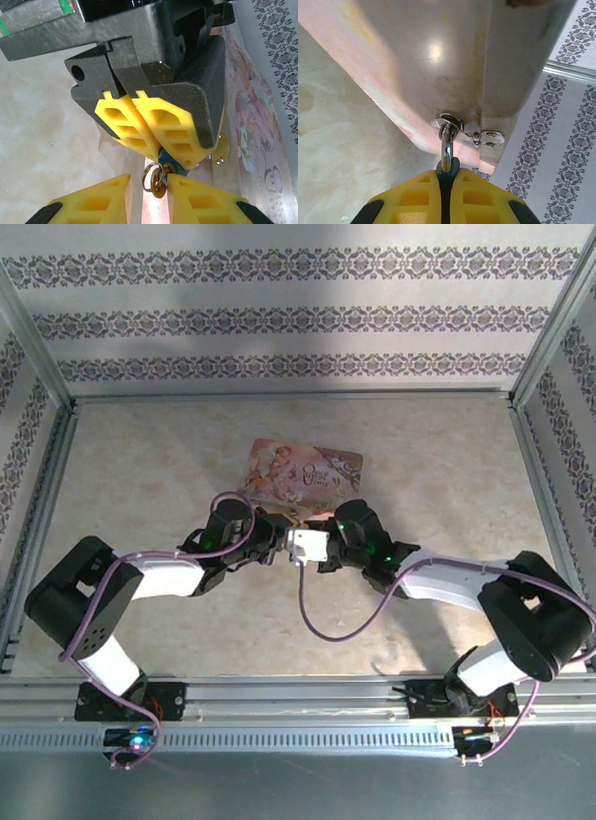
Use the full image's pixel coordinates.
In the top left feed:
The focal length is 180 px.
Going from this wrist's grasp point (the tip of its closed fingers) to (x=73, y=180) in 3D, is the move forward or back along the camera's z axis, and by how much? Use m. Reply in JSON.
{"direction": "forward", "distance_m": 0.058}

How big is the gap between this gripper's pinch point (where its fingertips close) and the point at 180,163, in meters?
0.02

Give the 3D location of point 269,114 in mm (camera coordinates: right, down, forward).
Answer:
(153, 1, 229)

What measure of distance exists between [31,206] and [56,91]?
9.2 centimetres

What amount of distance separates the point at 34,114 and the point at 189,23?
0.14m

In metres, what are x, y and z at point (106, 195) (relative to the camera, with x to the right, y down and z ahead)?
(-0.017, 0.032, 0.070)

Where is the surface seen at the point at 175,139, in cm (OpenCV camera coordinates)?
(1.1, 1.1, 7.8)

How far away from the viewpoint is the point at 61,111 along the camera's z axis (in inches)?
6.32

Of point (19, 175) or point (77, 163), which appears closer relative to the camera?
point (19, 175)

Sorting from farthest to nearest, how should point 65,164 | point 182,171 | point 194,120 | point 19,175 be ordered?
point 65,164 → point 19,175 → point 182,171 → point 194,120

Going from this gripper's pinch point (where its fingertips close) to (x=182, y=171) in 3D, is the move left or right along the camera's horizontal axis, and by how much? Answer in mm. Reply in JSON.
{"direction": "right", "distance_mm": 18}

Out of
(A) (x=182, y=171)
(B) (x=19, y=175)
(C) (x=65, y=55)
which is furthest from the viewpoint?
(C) (x=65, y=55)

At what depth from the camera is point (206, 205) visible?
0.238 ft

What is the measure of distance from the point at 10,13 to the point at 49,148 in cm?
11.2

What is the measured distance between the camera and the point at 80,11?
1.86 inches

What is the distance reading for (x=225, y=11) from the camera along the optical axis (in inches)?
4.59

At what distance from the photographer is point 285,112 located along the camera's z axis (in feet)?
1.51

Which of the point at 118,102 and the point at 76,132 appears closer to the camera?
the point at 118,102

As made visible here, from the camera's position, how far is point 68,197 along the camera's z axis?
0.222ft

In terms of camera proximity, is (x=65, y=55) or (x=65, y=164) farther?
(x=65, y=55)

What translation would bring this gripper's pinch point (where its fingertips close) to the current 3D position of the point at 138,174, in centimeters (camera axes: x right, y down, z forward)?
(-1.2, 2.7, 9.8)

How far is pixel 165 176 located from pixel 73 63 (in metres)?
0.07

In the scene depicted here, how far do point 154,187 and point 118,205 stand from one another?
3.0cm

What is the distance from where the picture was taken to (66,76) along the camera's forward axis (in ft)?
0.56

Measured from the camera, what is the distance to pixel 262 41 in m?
0.51

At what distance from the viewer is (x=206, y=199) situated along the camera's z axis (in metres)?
0.07
